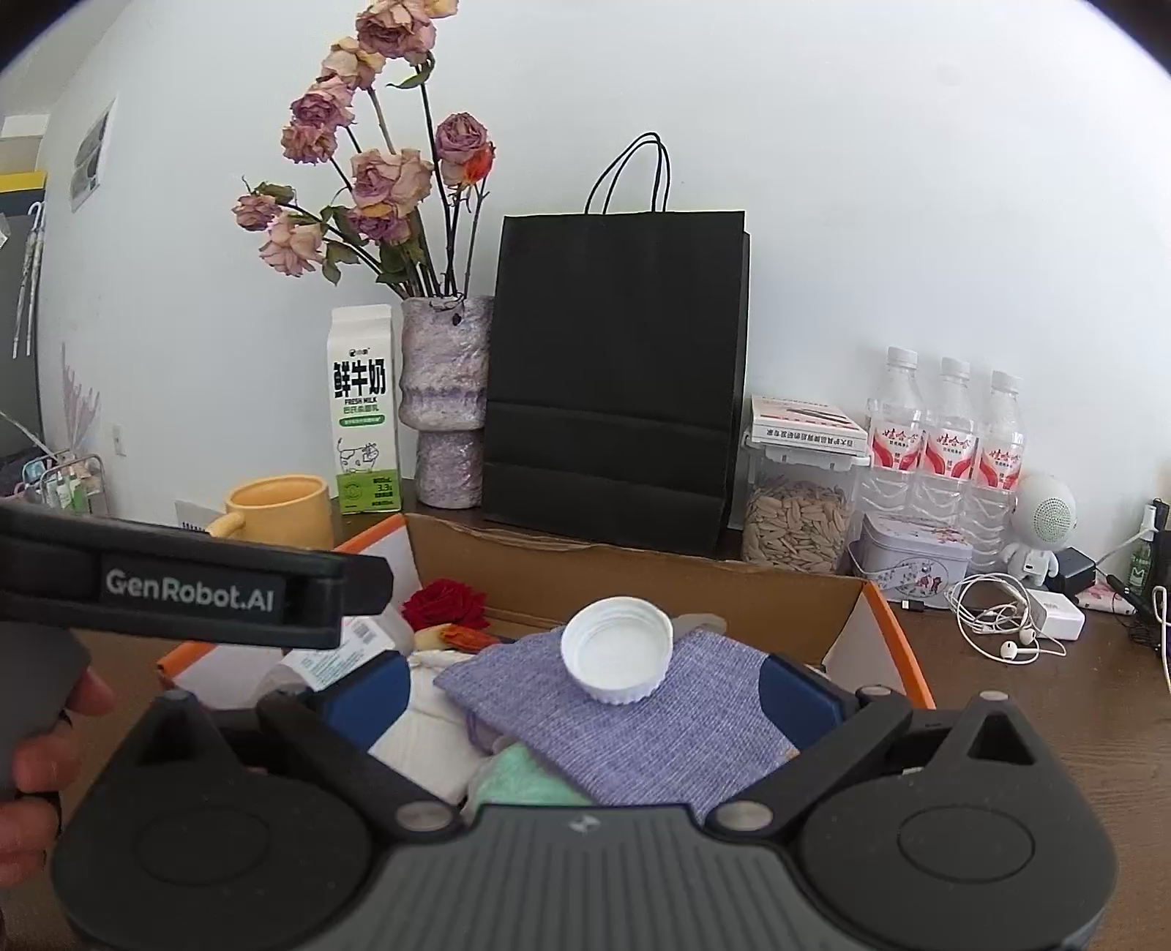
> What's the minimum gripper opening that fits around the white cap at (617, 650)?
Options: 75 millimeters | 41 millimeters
41 millimeters
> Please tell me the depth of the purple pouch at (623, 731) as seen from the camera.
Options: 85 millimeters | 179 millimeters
179 millimeters
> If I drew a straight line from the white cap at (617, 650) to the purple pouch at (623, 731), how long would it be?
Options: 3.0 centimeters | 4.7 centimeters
3.0 centimeters
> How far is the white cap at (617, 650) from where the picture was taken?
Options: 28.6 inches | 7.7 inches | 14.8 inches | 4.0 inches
7.7 inches
